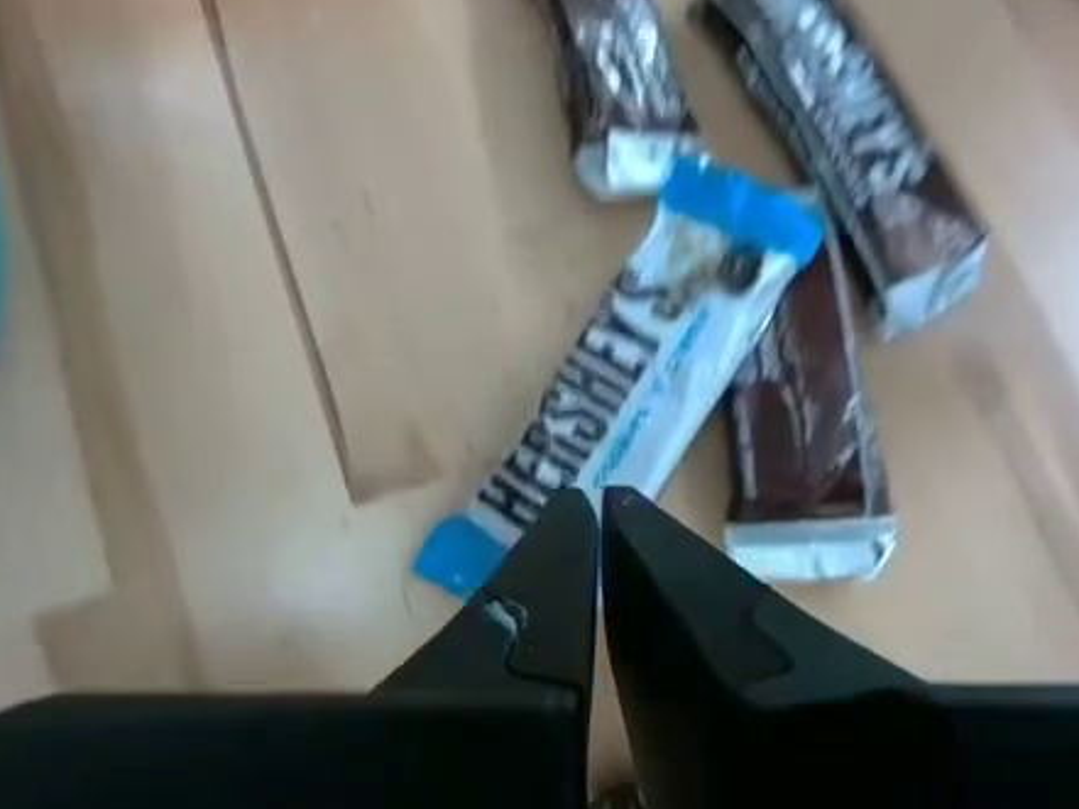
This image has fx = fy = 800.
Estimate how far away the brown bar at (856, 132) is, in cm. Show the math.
Actual size ≈ 2.4 cm
Edges: (801, 165), (905, 105)
Size in the image = √((905 - 801)² + (165 - 105)²) = 120 px
Distance = focal length × actual size / size in the image = 800 × 2.4 / 120 = 16.0 cm
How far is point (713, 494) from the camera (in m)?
0.152
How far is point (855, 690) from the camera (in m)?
0.058
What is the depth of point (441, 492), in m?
0.149
